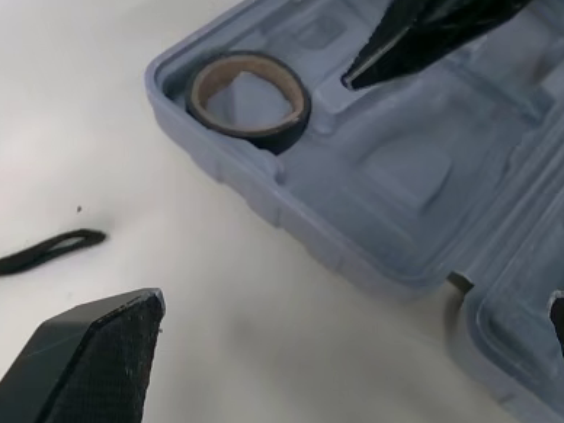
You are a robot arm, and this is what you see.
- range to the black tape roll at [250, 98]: 20.3cm
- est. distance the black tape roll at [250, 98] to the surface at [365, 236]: 6.4cm
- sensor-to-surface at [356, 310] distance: 17.7cm
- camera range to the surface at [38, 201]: 18.4cm
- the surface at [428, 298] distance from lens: 18.1cm
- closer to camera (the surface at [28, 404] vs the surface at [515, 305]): the surface at [28, 404]
